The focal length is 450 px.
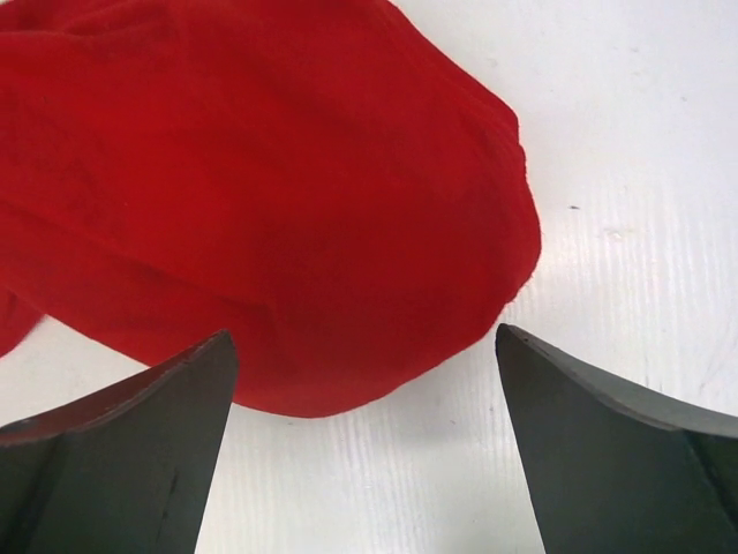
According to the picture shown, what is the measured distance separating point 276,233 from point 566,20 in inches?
7.11

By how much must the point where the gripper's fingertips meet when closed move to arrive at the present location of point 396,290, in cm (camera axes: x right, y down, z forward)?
(1.4, -1.4, 7.4)

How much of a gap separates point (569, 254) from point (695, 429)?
17.5 centimetres

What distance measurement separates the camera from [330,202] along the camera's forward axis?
0.732 feet

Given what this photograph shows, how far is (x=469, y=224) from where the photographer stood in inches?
8.66

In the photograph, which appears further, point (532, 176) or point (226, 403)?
point (532, 176)

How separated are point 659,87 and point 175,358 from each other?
0.820 ft

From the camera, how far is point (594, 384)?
9.3cm

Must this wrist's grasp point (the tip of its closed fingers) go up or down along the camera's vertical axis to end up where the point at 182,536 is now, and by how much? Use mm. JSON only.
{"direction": "down", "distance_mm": 42}

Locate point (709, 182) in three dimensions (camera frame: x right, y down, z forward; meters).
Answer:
(0.169, -0.050, 0.221)

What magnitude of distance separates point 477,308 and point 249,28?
0.174 metres

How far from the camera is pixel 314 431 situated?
23.8 cm

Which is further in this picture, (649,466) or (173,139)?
(173,139)

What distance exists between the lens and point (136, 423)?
85mm

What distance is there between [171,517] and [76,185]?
0.619 ft

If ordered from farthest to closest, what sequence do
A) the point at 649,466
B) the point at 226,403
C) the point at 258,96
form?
the point at 258,96 > the point at 226,403 > the point at 649,466

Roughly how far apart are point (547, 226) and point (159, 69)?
0.205 meters

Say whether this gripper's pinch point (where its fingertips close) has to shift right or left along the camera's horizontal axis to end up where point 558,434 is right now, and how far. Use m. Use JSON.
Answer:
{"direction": "right", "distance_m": 0.044}

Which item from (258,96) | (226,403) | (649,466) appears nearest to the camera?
(649,466)

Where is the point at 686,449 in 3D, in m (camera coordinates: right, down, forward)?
(0.043, 0.023, 0.060)

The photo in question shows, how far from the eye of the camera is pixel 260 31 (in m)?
0.213

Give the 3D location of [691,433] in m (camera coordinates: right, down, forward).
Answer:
(0.044, 0.021, 0.061)

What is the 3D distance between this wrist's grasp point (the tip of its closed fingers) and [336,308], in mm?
79

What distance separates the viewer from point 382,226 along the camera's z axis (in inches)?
8.72

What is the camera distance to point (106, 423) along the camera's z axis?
3.02 inches

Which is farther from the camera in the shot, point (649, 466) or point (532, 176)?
point (532, 176)

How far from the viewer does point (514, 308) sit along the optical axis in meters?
0.229
